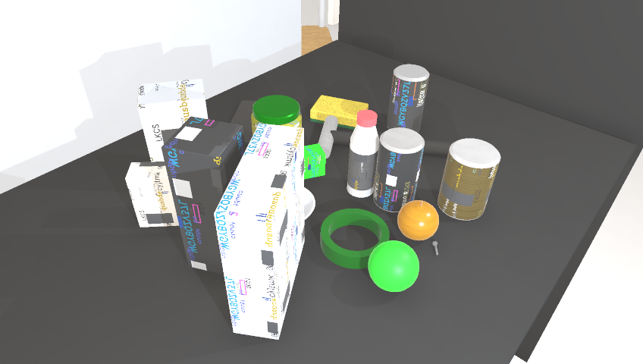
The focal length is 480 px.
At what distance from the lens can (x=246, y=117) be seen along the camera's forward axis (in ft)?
3.134

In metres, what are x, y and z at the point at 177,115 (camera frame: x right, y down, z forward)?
(-0.213, -0.098, 0.702)

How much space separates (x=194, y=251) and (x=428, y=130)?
53.1 cm

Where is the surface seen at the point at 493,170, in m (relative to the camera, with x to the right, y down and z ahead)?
(0.248, -0.017, 0.686)

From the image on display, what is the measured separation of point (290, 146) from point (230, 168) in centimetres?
7.8

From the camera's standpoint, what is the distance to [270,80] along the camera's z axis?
1.100m

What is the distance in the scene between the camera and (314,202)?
738 mm

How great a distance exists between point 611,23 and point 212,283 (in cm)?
83.3

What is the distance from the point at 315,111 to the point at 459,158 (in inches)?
13.73

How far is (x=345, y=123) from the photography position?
0.938m

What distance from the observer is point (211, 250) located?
2.050ft

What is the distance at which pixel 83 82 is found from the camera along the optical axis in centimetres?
94.6

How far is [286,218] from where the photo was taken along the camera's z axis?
1.750 ft

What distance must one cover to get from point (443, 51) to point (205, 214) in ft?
2.528

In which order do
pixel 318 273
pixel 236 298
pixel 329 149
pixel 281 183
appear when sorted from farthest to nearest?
pixel 329 149 > pixel 318 273 > pixel 236 298 > pixel 281 183

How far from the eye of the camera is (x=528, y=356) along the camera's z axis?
141.2 cm

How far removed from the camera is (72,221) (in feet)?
2.382

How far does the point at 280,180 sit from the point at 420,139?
0.283 metres

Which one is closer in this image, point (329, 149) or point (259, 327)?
point (259, 327)

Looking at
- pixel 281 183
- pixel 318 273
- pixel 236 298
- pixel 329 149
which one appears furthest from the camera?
pixel 329 149

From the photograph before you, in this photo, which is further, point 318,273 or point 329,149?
point 329,149

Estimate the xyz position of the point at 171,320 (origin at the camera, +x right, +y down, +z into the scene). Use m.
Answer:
(-0.186, 0.172, 0.593)
